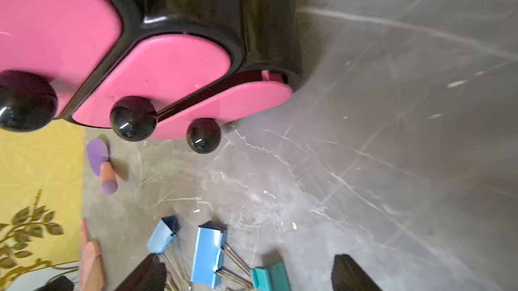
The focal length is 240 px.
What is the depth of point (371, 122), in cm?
15.1
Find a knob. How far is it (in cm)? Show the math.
Location: (18, 97)
Opposite edges: (17, 131), (19, 71)
Size in the image = sqrt((19 - 17)**2 + (131 - 71)**2) = 60 px
True size ~ 2.8 cm
Depth = focal length * true size / size in the image = 240 * 2.8 / 60 = 11.2 cm
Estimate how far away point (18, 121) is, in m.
0.118
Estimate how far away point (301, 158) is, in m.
0.182
